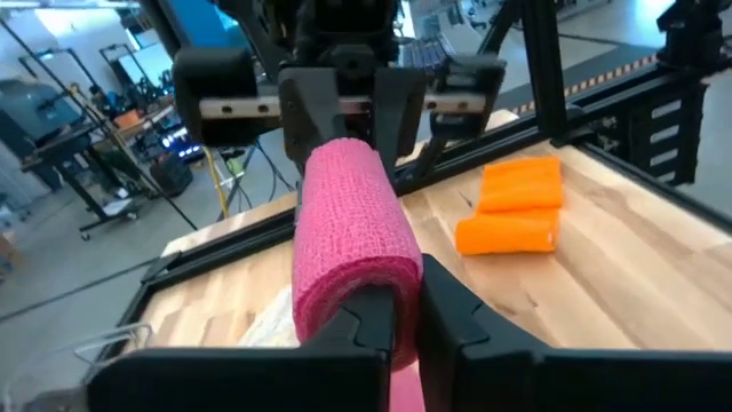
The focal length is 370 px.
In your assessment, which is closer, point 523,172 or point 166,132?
point 523,172

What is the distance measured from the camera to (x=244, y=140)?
0.241 metres

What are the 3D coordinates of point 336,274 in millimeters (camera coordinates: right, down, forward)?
(-7, 15, 84)

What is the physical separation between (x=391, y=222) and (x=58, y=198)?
5638mm

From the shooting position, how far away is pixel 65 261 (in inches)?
133.67

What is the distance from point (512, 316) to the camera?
0.353 metres

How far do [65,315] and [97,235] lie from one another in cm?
143.8

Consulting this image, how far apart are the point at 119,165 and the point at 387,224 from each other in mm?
4337

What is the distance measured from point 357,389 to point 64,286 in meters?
3.812

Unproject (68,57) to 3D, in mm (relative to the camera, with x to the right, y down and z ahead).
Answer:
(-3072, -1547, 3742)

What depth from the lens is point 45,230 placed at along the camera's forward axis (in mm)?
4422

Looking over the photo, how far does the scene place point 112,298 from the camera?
8.138 feet

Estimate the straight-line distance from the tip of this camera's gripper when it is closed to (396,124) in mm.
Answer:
125

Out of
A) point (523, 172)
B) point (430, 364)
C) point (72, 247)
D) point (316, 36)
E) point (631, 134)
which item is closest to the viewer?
point (430, 364)

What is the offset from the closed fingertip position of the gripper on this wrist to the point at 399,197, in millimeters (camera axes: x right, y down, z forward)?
(41, -39, 511)

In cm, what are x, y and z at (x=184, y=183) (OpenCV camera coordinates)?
(-185.7, -26.0, 371.6)

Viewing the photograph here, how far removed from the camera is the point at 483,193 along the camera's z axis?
0.510 metres

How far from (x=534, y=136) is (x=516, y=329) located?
0.593 m

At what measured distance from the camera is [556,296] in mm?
353

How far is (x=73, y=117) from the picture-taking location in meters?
3.479

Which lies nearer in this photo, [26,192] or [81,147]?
[81,147]

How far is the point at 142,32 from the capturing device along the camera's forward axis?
421.1 cm

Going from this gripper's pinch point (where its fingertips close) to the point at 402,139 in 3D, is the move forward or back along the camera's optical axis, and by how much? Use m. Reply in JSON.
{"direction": "forward", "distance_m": 0.114}

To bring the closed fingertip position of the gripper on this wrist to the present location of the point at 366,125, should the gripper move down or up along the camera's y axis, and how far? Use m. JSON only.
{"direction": "up", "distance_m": 0.073}

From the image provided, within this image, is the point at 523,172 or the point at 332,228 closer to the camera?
the point at 332,228

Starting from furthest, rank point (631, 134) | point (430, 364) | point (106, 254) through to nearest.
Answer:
point (106, 254), point (631, 134), point (430, 364)

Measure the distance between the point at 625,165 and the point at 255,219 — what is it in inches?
24.59
